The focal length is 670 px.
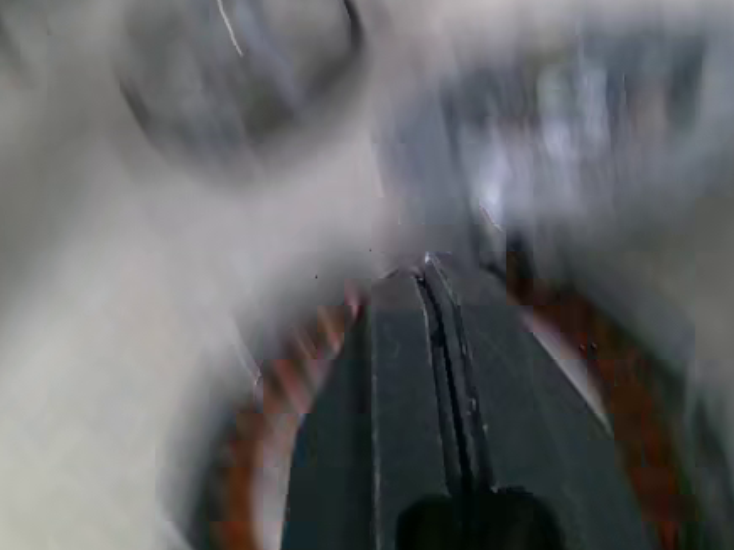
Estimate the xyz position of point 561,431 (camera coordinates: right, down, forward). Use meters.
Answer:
(0.019, 0.015, 0.065)

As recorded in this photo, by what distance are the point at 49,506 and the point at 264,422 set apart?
2.93 inches

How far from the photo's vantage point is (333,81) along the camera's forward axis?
0.707ft

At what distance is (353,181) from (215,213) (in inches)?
1.93

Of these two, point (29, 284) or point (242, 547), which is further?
point (29, 284)

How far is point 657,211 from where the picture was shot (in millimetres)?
136

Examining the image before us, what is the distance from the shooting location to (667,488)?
101 millimetres

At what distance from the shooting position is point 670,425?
10.7 cm

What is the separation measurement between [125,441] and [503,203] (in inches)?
4.41

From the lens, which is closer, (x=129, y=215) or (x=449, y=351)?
(x=449, y=351)

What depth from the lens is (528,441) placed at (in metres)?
0.063

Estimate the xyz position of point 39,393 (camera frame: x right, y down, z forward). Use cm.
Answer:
(-9.7, 3.5, 19.8)

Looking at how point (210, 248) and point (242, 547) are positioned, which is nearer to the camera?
point (242, 547)

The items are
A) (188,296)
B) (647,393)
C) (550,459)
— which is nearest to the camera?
(550,459)

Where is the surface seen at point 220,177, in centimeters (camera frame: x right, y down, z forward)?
(-4.8, -3.2, 21.5)

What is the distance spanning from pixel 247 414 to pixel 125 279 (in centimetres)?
8.7

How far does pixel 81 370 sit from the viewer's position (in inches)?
7.69

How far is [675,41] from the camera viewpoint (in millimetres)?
152

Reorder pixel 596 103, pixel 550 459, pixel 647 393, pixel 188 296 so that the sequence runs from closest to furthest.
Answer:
1. pixel 550 459
2. pixel 647 393
3. pixel 596 103
4. pixel 188 296

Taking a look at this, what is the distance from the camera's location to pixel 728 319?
0.411 ft

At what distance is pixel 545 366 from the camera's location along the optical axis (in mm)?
72

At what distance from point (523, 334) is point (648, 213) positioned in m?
0.076
